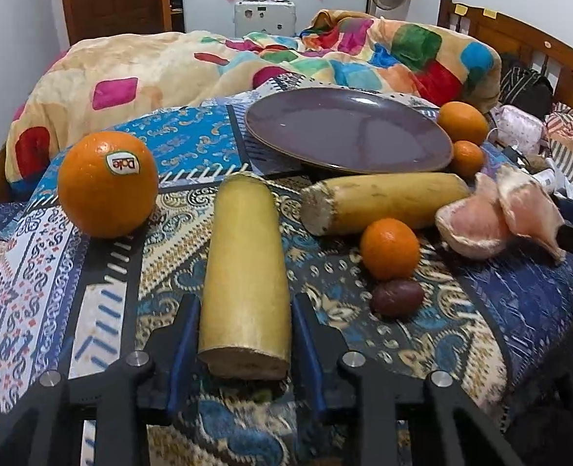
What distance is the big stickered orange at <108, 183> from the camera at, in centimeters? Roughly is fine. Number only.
14
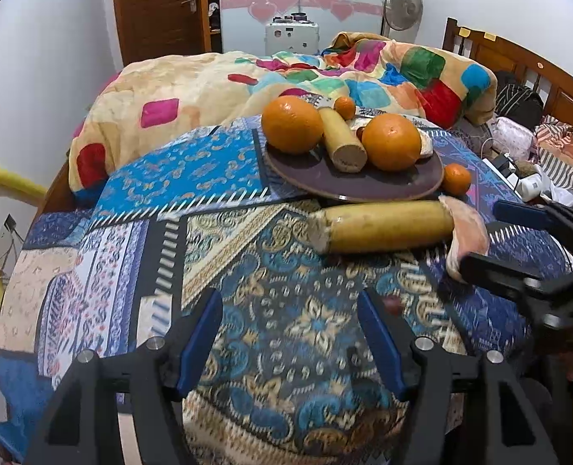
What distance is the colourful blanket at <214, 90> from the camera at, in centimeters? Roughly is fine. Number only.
51
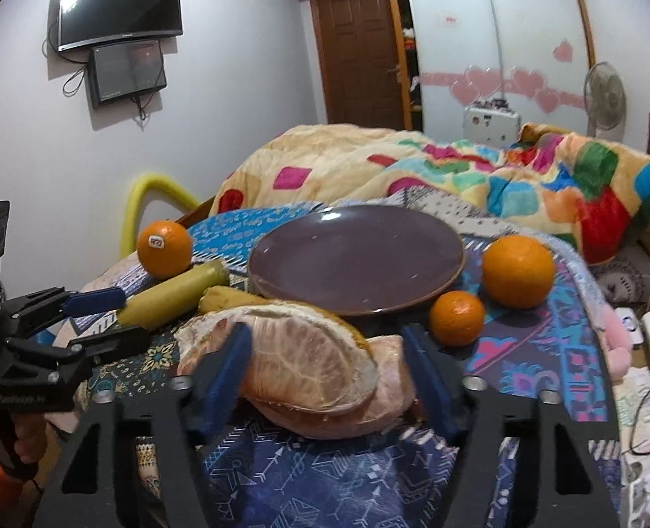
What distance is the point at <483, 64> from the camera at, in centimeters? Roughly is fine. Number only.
131
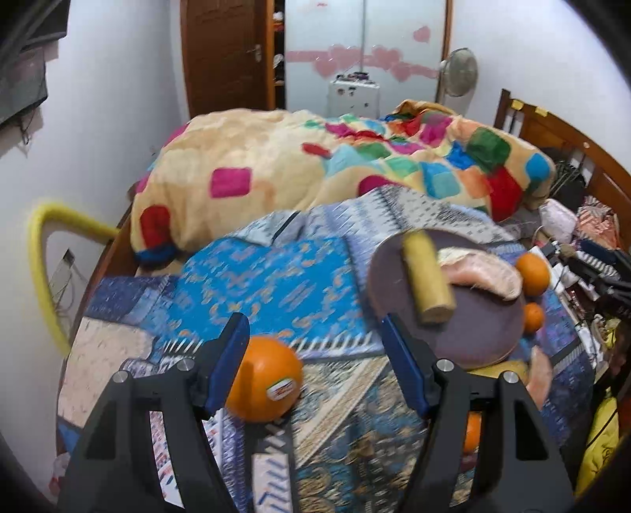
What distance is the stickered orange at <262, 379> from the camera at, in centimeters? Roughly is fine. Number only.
13
